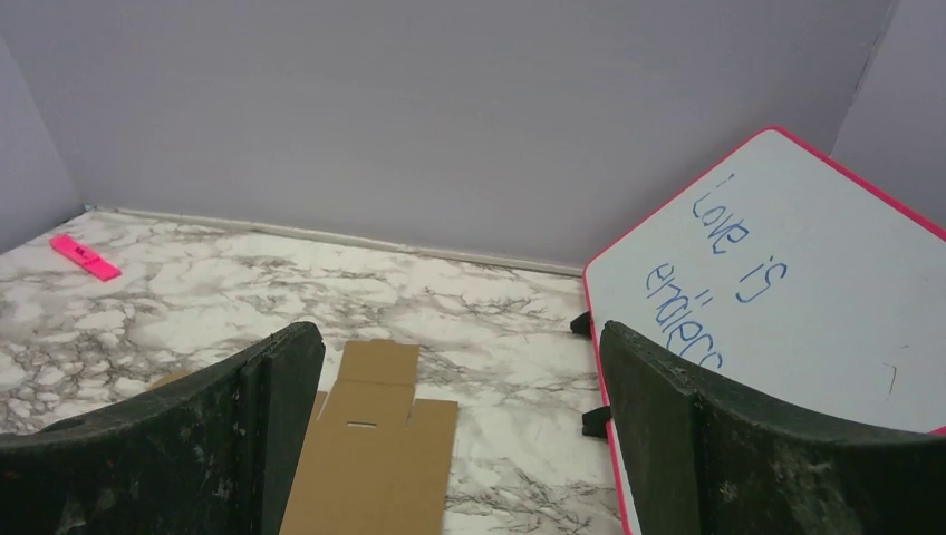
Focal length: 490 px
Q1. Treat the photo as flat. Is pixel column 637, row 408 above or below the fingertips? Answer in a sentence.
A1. In the photo, pixel column 637, row 408 is below the fingertips.

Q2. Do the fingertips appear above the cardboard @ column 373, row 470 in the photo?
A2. Yes.

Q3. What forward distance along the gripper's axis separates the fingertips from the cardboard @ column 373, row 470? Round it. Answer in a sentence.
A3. That'd be 6cm.

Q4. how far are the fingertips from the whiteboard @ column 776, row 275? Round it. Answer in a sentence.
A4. The gap is 38cm.

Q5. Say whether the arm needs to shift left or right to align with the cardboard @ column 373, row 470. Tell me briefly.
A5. The cardboard @ column 373, row 470? left.

